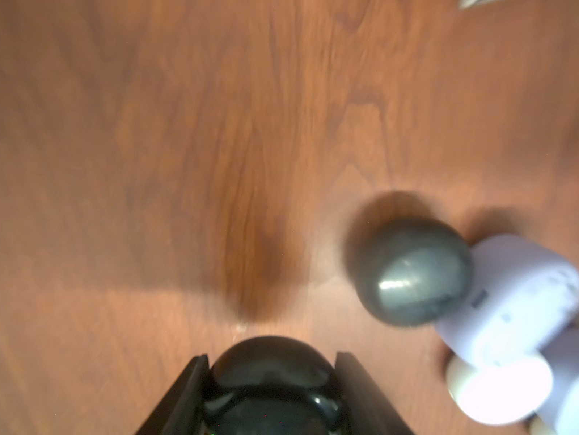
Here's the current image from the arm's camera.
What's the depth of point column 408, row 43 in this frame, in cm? 9.3 cm from the camera.
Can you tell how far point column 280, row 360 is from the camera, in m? The camera is 0.073 m from point column 280, row 360.
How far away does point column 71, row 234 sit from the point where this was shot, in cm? Roughly 10.1 cm.
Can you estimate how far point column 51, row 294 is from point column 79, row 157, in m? Looks like 0.067 m.
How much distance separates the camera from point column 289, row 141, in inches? Approximately 3.9 in.
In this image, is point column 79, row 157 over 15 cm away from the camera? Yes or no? No.
